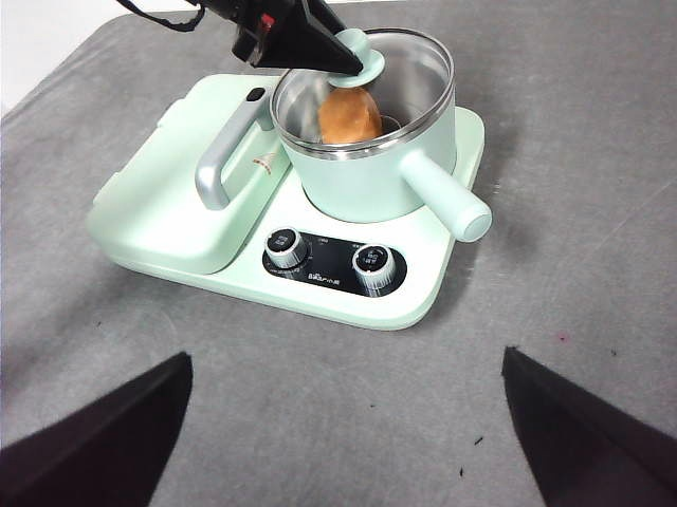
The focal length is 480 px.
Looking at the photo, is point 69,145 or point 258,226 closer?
point 258,226

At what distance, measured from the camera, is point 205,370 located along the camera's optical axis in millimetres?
443

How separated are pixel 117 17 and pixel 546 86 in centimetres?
86.5

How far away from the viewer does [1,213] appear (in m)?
0.663

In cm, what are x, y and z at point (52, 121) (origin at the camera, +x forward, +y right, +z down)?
(78.3, -48.2, -21.3)

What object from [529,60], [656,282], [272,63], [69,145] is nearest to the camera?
[272,63]

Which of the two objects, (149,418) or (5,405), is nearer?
(149,418)

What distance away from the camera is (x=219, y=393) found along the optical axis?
425 millimetres

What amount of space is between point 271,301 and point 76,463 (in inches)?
13.80

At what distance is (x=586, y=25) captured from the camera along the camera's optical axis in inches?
24.15

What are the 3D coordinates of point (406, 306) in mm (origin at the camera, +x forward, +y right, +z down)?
(375, 47, 43)

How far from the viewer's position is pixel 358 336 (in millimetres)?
428

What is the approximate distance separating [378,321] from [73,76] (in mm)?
802

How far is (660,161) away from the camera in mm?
464

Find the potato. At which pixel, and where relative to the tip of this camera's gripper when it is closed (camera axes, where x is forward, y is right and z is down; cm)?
(349, 115), offset (27.6, 0.1, -14.4)

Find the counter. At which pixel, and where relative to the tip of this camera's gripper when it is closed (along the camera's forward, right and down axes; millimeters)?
(592, 211), offset (325, 229, -67)

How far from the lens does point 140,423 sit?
0.097 meters

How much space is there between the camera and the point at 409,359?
404mm

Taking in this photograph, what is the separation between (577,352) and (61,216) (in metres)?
0.623
